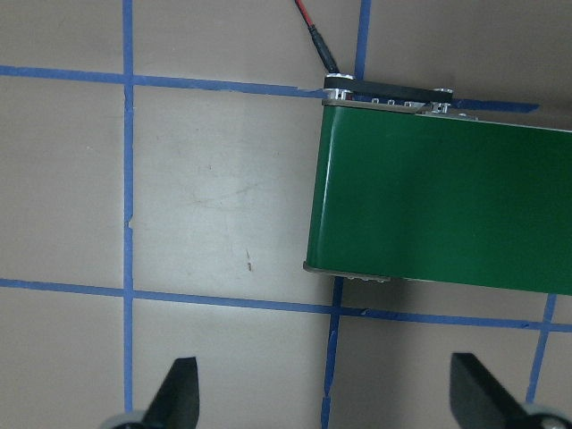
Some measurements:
### Is pixel 181,404 nearer than 18 cm to the camera or not? True or false?
True

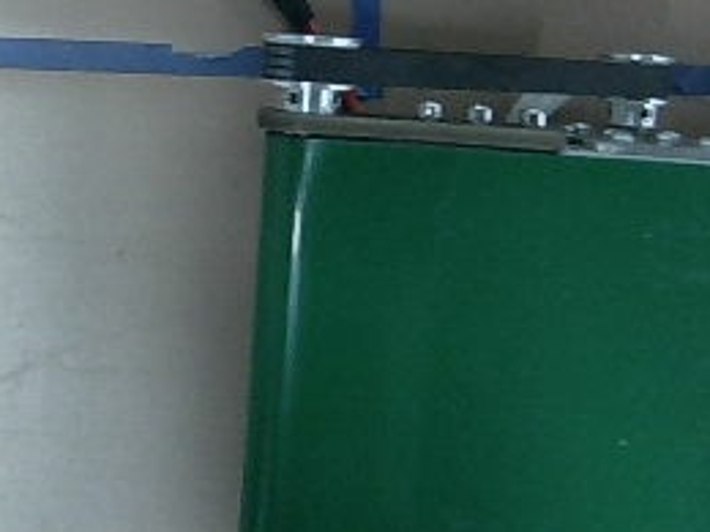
### Is pixel 410,516 nearer than 90 cm to the camera or not? True or false?
True

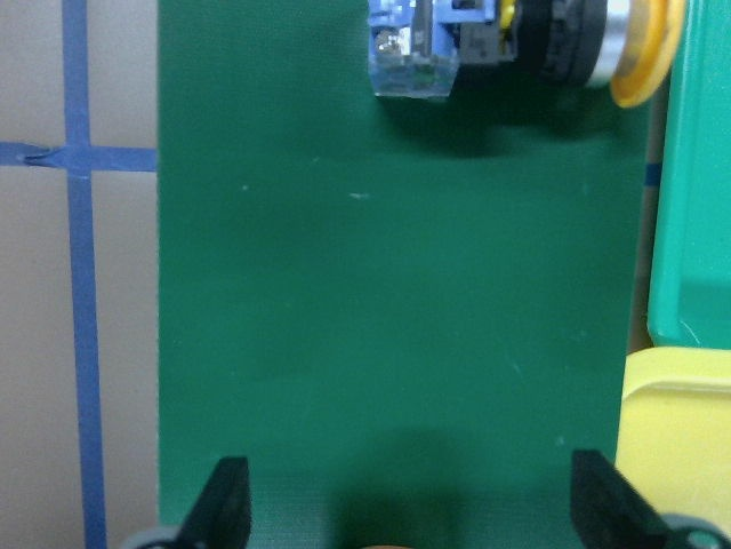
### Is pixel 398,361 nearer than 9.3 cm to the camera or not? True or false?
False

